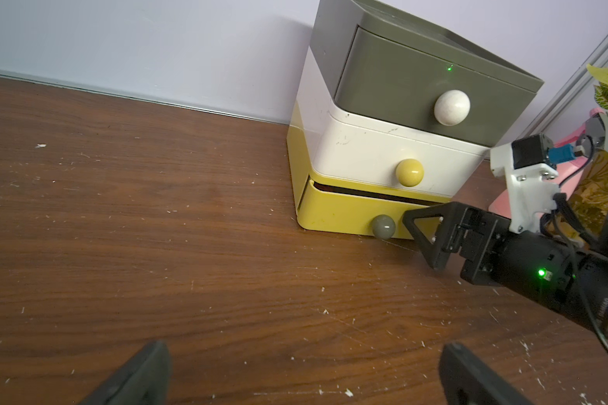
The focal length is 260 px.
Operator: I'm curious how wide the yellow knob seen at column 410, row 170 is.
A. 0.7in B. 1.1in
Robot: B
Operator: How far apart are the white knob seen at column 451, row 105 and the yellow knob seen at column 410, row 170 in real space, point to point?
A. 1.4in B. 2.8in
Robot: B
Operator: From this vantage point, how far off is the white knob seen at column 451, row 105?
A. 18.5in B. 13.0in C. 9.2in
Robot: C
